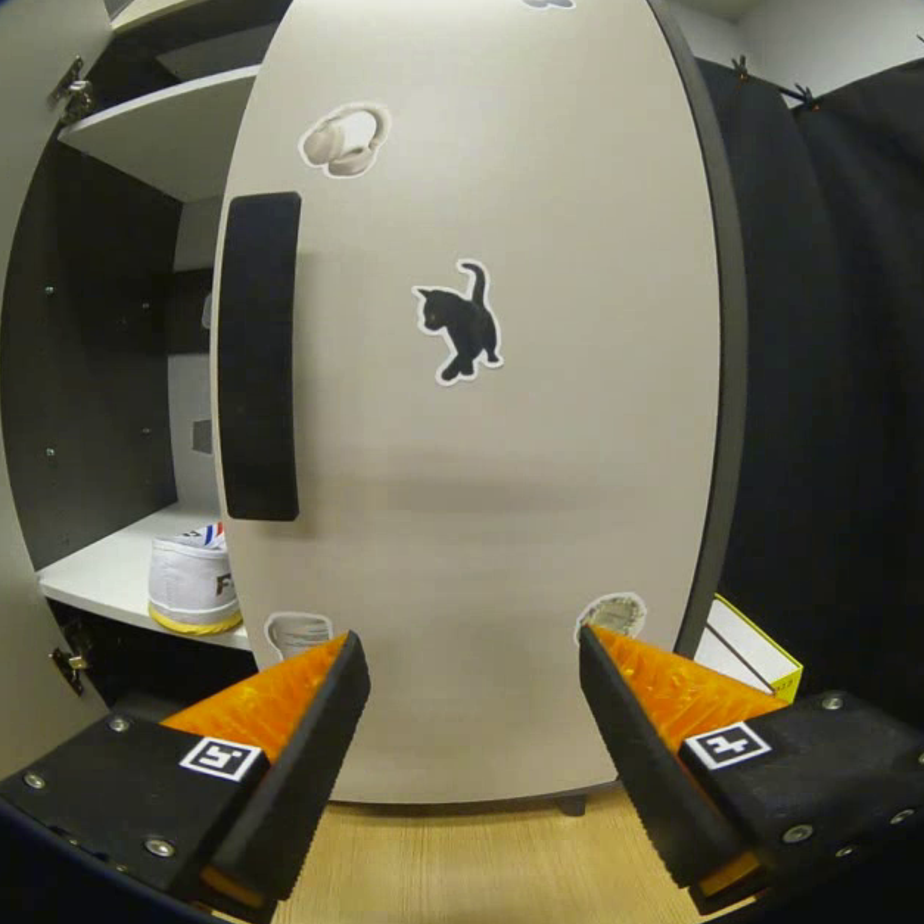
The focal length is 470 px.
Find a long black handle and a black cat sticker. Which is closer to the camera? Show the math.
Long black handle: at (257, 358), depth ≈ 15.8 cm
Black cat sticker: at (459, 320), depth ≈ 19.9 cm
Comparison: 15.8 < 19.9
Closer to the camera: long black handle
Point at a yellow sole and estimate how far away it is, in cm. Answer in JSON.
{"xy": [198, 630], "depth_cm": 23.7}
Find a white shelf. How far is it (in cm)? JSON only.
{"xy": [121, 579], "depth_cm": 30.0}
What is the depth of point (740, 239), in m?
0.203
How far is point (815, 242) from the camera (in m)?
0.675
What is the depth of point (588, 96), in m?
0.191
